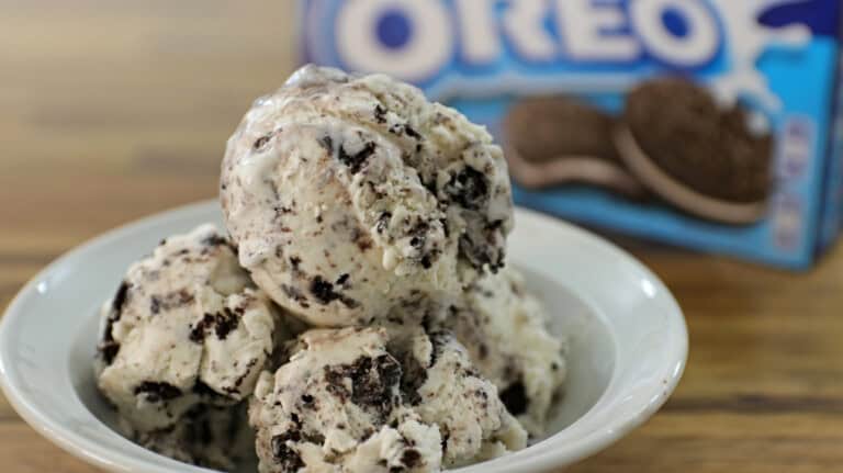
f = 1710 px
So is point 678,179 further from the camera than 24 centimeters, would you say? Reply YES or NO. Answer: YES.
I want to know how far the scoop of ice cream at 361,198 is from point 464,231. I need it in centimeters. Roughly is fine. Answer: Roughly 3 centimeters.
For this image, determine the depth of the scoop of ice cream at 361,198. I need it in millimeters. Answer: Roughly 330 millimeters.
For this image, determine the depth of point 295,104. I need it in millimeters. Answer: Roughly 340 millimeters.
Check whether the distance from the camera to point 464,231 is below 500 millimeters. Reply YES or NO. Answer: YES.
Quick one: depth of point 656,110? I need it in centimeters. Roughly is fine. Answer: Roughly 48 centimeters.
